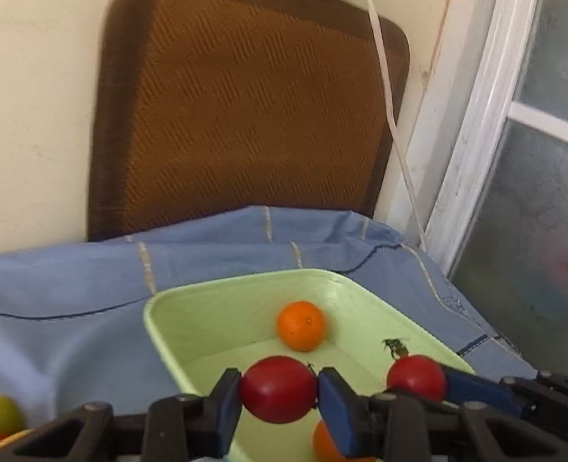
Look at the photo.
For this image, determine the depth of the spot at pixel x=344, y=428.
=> around 105 mm
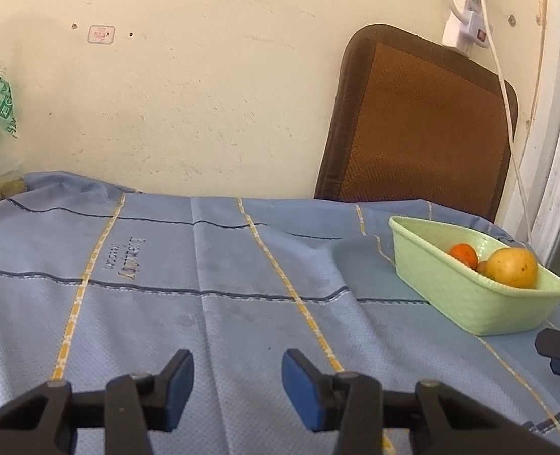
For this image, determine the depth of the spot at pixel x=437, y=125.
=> around 542 mm
